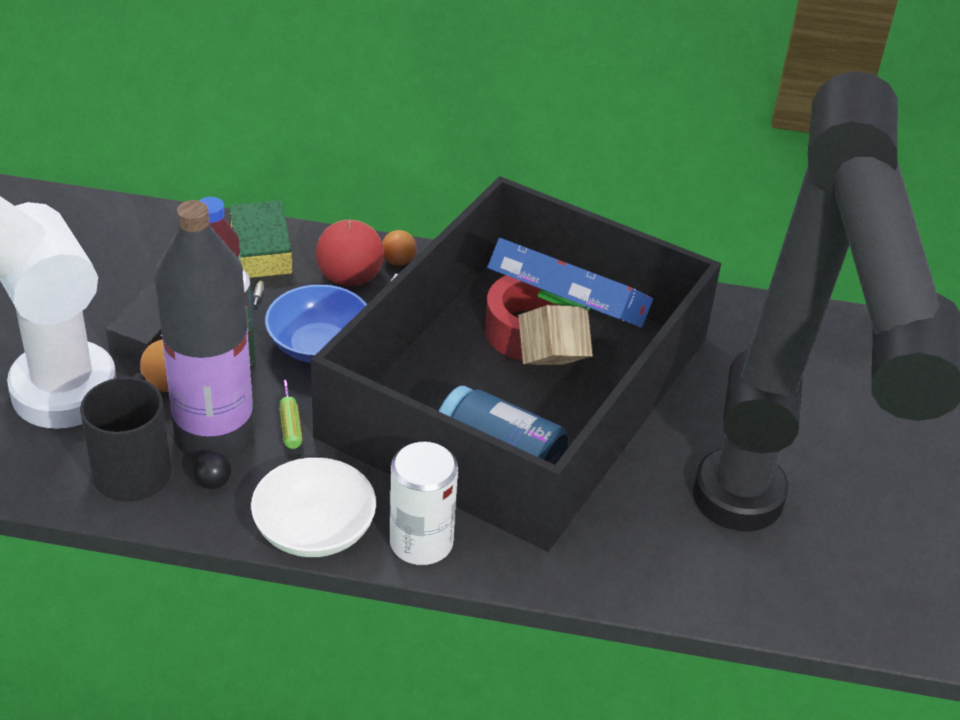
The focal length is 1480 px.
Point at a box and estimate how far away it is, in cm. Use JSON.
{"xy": [570, 282], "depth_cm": 162.5}
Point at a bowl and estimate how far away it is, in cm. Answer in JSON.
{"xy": [313, 506], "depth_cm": 157.3}
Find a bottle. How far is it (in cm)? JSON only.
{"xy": [205, 338], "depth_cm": 149.4}
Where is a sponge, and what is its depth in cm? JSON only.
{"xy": [262, 238], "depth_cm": 184.1}
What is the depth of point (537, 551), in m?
1.55
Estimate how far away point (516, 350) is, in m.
1.75
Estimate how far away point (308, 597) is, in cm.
241.7
